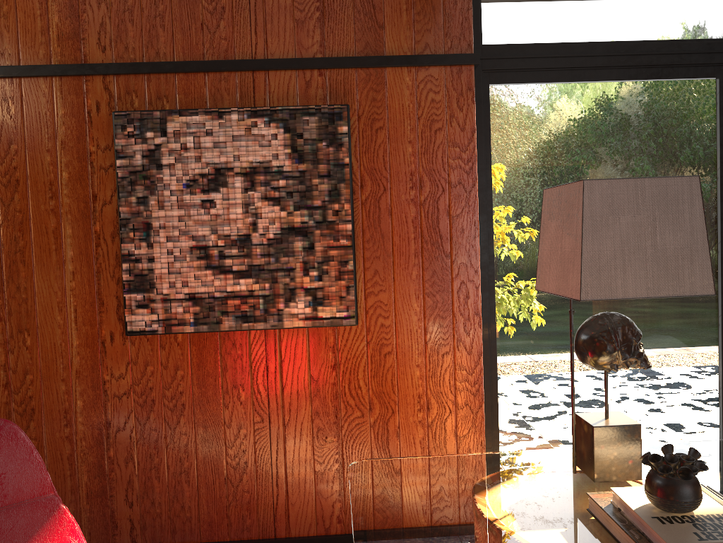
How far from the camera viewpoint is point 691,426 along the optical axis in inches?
107

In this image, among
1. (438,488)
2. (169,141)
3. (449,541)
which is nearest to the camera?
(449,541)

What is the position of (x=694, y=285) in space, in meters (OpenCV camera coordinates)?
(0.76, 0.03, 1.43)

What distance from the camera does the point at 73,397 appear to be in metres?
2.51

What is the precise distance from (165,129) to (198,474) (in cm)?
138

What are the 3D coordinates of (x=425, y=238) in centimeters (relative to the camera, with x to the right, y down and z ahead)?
(26, -13, 254)

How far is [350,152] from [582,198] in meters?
1.21

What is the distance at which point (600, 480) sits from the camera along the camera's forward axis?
1531mm

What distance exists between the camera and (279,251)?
245cm

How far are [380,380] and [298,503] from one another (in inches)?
23.9

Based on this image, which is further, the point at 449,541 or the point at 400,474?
the point at 400,474

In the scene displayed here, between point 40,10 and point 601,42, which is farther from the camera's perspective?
point 601,42

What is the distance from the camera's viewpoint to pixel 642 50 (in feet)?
8.55

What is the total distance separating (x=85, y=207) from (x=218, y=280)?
603mm

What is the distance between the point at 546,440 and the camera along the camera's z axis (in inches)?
106

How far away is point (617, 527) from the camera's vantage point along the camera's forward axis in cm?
124

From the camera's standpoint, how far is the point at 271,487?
256cm

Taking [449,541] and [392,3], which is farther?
[392,3]

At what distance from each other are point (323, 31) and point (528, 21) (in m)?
0.86

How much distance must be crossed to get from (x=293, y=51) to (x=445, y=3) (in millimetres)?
635

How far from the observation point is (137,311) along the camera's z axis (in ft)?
8.00

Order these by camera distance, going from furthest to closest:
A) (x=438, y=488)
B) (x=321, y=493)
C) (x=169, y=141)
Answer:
1. (x=321, y=493)
2. (x=169, y=141)
3. (x=438, y=488)

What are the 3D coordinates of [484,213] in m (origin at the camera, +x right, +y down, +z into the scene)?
(0.51, -0.24, 2.61)
